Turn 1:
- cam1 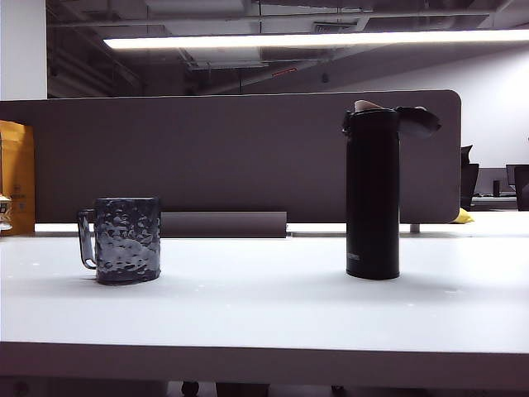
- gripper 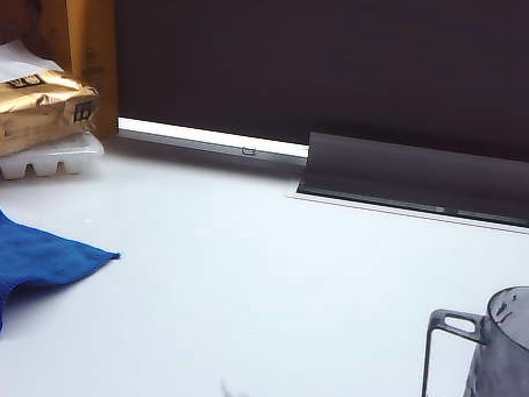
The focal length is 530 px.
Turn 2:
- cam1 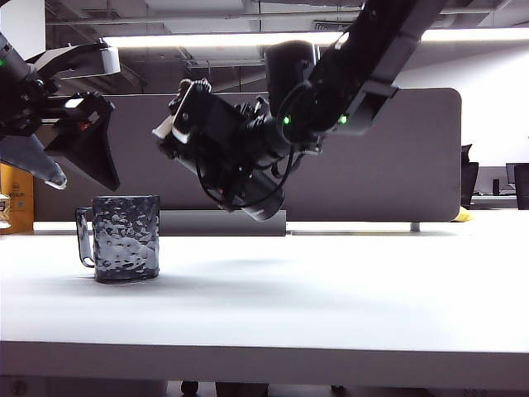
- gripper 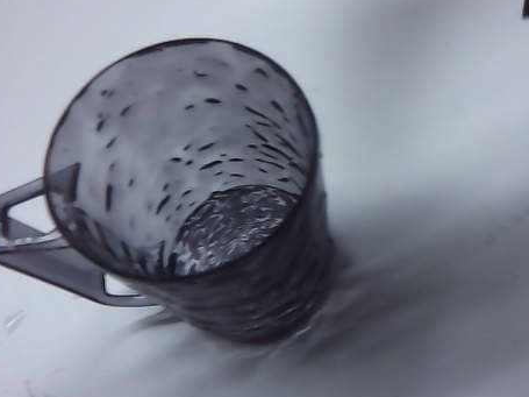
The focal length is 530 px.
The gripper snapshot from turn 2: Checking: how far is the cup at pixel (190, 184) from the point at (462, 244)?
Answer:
12.0 cm.
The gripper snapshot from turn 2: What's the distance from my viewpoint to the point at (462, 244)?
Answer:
22.1 cm.
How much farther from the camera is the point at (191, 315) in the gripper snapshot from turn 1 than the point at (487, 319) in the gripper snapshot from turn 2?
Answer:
21.1 cm.
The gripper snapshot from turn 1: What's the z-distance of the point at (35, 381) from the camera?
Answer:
34.4 cm.
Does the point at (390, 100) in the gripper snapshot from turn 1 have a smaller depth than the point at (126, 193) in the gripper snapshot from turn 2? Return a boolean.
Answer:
False
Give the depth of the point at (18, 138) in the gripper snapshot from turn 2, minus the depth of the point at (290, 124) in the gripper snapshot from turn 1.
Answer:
-47.1 cm.
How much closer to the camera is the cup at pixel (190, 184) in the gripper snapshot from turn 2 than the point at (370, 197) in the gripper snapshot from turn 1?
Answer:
43.2 cm.
